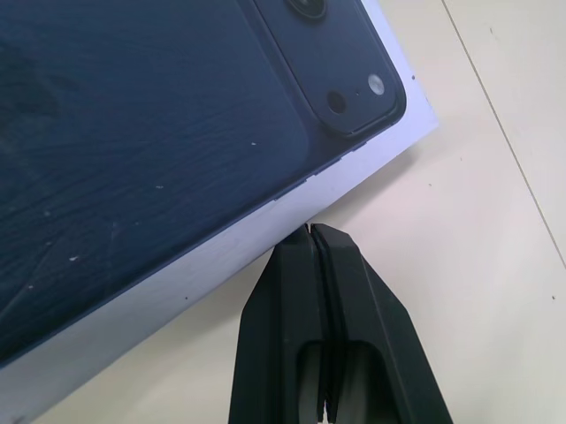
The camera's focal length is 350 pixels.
what's the real distance the spot at pixel 110,150 to the spot at pixel 36,385
[A] 2.3 centimetres
[B] 4.8 centimetres
[C] 0.5 centimetres
[D] 1.1 centimetres
[B]
I'm wondering how far the spot at pixel 400,132 is from the spot at pixel 266,155.
[A] 1.7 centimetres
[B] 2.6 centimetres
[C] 3.9 centimetres
[D] 5.8 centimetres
[D]
What's the camera depth reading for the spot at pixel 110,150?
[A] 7.5 centimetres
[B] 22.6 centimetres
[C] 13.0 centimetres
[D] 39.3 centimetres
[A]
Tell me the distance from the viewpoint to the spot at pixel 400,132.
[A] 26.7 centimetres
[B] 12.4 centimetres
[B]
Which sits further from the lens, the spot at pixel 373,13 or the spot at pixel 36,385?
[A] the spot at pixel 36,385
[B] the spot at pixel 373,13
[B]
Give an estimate of the distance between the spot at pixel 288,120 and the spot at pixel 373,13.
[A] 6.4 centimetres
[B] 2.2 centimetres
[C] 3.8 centimetres
[A]
What distance is the spot at pixel 288,120 from the camera at?
[A] 3.0 centimetres
[B] 5.4 centimetres
[C] 9.8 centimetres
[D] 17.7 centimetres
[C]
Along the viewing direction, how far away is the spot at pixel 185,225?
[A] 4.0 centimetres
[B] 7.9 centimetres
[B]
